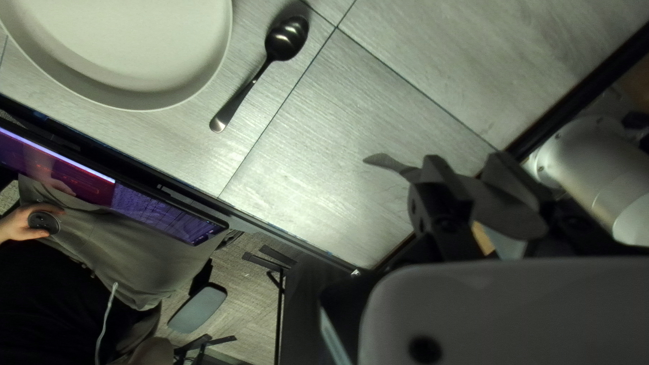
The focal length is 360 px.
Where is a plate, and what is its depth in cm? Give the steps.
Pixel: (131, 52)
Edges: (25, 55), (224, 55)
Size in pixels = 224 − 25 = 199 px
Real size ≈ 22.5 cm
Distance = focal length × real size ÷ size in pixels = 360 × 22.5 ÷ 199 = 40.7 cm
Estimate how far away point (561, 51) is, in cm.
45.5
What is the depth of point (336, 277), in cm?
67.2
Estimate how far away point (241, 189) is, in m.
0.555
